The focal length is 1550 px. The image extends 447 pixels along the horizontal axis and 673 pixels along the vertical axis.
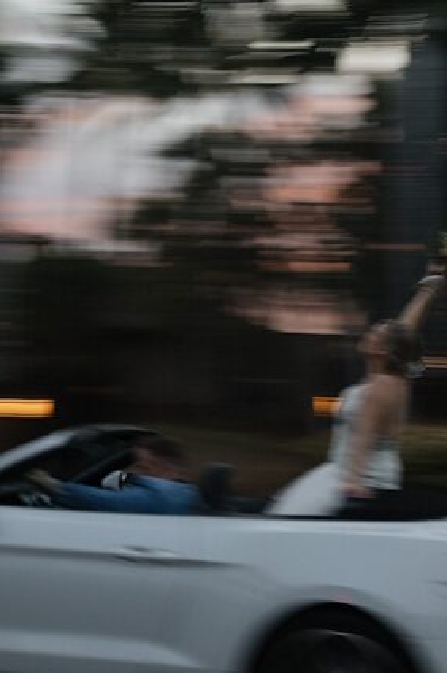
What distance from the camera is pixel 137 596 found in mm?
5986

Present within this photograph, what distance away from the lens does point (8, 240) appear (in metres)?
16.2

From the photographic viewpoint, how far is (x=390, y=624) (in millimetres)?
5671

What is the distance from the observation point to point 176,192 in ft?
54.4

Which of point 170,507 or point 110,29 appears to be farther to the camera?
point 110,29

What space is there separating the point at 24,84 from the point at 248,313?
3451 millimetres

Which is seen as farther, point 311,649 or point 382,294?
point 382,294

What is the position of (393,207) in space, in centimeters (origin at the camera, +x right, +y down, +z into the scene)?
(177, -134, 1616)

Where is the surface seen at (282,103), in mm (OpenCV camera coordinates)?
(649, -2515, 16734)

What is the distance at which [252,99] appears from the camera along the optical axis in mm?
16762

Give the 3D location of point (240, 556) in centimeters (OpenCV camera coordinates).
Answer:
(6, 81, 589)

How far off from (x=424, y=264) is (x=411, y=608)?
1049 centimetres

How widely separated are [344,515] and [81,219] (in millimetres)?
10917

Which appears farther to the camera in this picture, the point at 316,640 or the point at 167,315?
the point at 167,315

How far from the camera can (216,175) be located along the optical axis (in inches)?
651

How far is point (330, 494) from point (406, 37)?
11475mm

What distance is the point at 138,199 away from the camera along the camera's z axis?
16.7m

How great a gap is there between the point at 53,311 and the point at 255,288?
2.22m

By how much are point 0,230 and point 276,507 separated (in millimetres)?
10426

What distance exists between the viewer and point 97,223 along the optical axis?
16.6 metres

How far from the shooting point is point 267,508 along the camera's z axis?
6.31 meters
